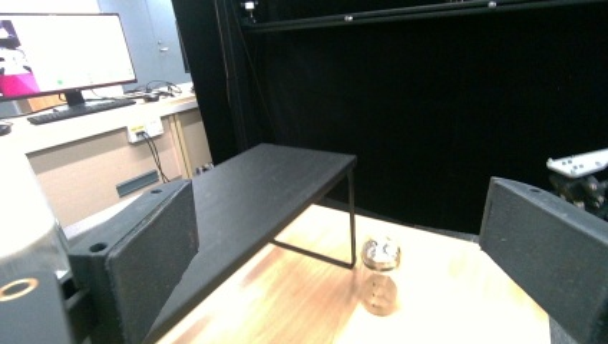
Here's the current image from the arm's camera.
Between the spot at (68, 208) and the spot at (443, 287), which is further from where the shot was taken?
The spot at (68, 208) sits farther back.
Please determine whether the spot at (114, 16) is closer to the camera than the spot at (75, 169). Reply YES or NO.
NO
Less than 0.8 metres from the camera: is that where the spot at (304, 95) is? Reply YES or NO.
NO
